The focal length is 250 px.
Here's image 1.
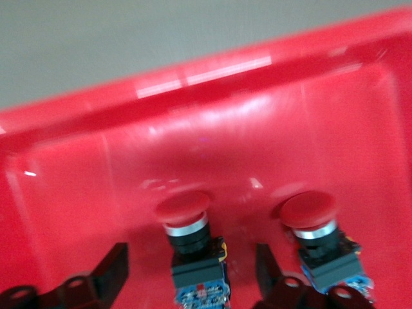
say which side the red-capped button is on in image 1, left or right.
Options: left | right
right
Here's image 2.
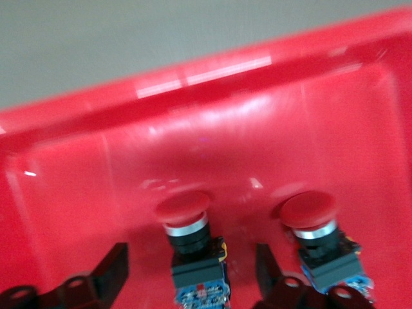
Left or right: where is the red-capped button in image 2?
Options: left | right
right
